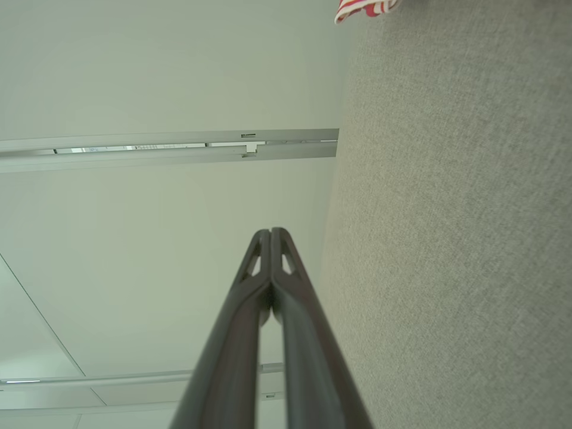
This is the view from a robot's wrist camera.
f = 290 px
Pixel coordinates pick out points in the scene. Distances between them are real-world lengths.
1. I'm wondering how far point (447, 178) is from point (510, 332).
3.4 in
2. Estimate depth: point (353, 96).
13.6 in from the camera.
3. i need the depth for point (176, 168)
It's about 28.2 in away.
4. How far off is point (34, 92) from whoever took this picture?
Depth: 23.0 in.
